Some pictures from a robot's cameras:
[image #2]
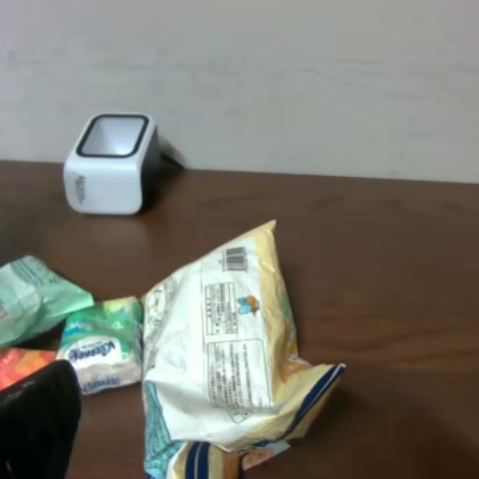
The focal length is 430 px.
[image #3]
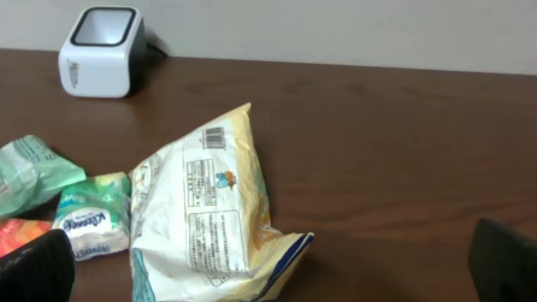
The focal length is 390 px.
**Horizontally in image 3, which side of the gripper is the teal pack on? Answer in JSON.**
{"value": "left"}

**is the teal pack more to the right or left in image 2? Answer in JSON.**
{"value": "left"}

